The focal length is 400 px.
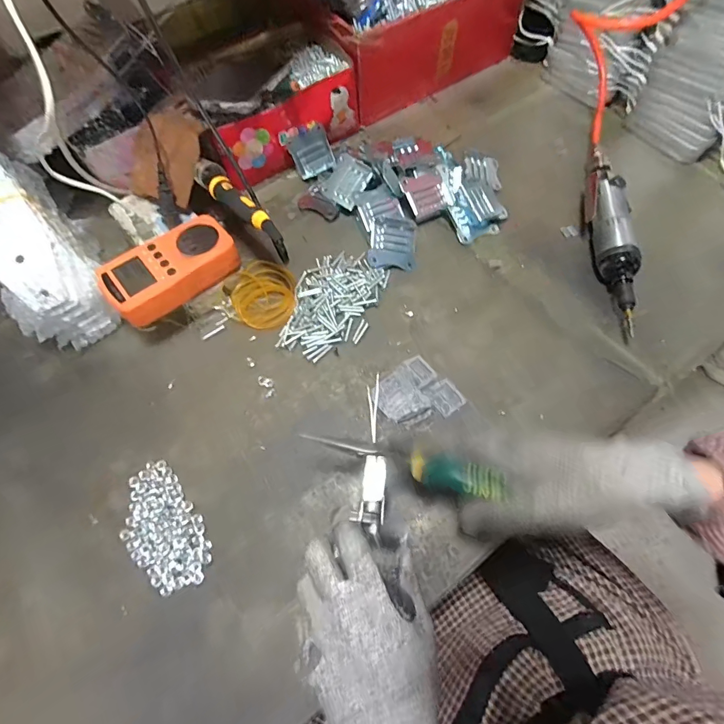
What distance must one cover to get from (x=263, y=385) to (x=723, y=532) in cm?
38.0

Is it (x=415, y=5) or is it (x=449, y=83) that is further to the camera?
(x=449, y=83)

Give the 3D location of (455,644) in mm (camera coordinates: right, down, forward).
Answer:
(100, 298, 423)

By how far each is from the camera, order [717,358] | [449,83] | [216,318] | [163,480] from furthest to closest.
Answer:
[717,358] → [449,83] → [216,318] → [163,480]

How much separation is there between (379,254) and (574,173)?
0.292 metres

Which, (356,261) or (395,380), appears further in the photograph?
(356,261)

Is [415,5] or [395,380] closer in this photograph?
[395,380]

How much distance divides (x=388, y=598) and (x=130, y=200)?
0.502 m

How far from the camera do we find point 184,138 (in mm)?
453

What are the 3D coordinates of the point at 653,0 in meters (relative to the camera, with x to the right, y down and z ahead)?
(0.356, -0.441, 0.483)

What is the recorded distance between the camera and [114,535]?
1.148 ft

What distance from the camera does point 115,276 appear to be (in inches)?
15.44

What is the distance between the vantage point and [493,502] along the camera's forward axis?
282 mm

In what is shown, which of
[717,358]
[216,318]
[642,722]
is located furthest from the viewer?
[717,358]

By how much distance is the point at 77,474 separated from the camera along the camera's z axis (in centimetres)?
37.3

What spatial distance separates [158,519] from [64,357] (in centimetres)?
20.9

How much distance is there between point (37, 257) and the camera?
37.6cm

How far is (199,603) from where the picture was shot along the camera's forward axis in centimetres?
32.8

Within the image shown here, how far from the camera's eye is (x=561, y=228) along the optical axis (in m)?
0.481

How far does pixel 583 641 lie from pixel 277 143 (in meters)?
0.639

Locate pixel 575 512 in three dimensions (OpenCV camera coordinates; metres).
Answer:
(0.137, 0.096, 0.254)

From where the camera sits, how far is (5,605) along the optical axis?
32.9 cm

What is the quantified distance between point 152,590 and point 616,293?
52.2 cm
